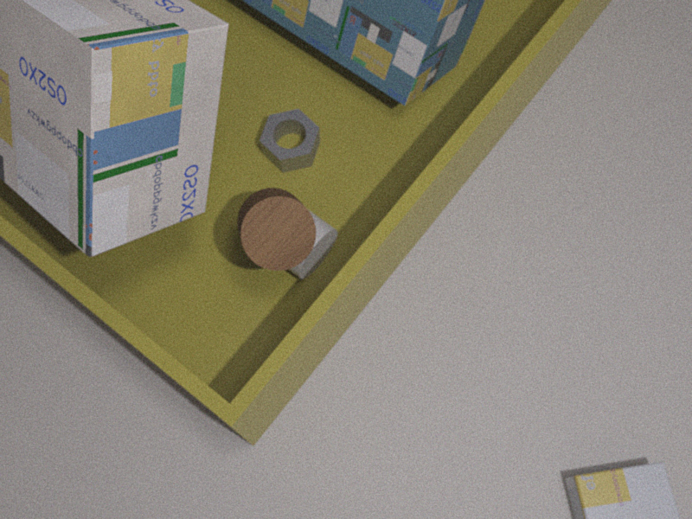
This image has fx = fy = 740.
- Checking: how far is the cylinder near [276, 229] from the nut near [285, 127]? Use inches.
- Around 5 in.
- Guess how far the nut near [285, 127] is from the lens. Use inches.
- Roughly 18 in.
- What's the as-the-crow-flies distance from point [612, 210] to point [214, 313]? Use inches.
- It's about 10 in.
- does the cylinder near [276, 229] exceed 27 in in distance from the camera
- No.
